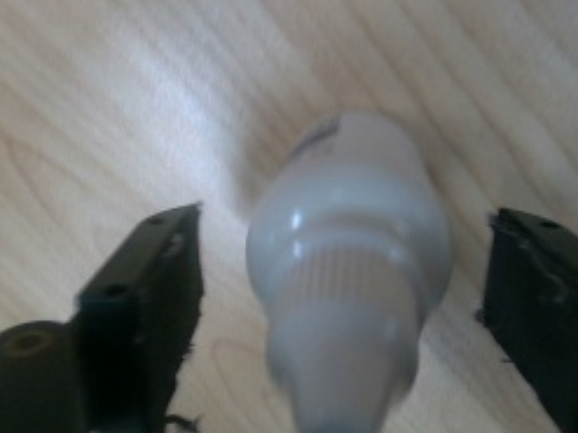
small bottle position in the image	(349, 279)
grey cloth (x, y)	Not in frame.
